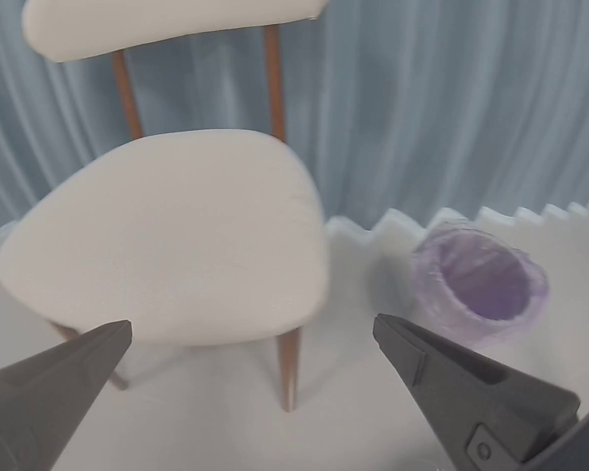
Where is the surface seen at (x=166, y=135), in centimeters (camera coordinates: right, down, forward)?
(-22.8, -17.6, 40.7)

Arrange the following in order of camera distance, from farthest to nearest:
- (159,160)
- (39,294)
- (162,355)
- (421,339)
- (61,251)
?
(162,355), (159,160), (61,251), (39,294), (421,339)

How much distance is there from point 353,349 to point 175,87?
74.1cm

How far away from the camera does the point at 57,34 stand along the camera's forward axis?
0.715 feet

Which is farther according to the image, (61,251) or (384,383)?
(384,383)

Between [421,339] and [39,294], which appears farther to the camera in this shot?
[39,294]

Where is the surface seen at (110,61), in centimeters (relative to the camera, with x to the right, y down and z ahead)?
(-39.8, -37.7, 40.0)

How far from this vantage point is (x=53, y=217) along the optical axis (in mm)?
244

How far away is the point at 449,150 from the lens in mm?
652

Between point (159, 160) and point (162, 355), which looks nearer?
point (159, 160)

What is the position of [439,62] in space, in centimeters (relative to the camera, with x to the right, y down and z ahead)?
(38.8, -41.3, 53.9)

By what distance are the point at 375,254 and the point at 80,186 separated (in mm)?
770

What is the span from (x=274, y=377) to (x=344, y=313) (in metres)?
0.23

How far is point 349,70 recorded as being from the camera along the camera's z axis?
0.54 metres

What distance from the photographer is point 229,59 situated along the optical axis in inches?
16.82

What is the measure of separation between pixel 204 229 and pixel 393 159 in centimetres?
55.9

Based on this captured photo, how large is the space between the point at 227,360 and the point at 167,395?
156 millimetres

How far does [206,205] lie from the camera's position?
27.5cm

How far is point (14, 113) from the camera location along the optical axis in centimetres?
40.7

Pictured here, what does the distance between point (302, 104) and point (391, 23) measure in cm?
26.7

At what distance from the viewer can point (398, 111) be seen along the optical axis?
54.7cm

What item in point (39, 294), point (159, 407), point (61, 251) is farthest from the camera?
point (159, 407)

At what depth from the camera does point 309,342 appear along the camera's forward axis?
615mm
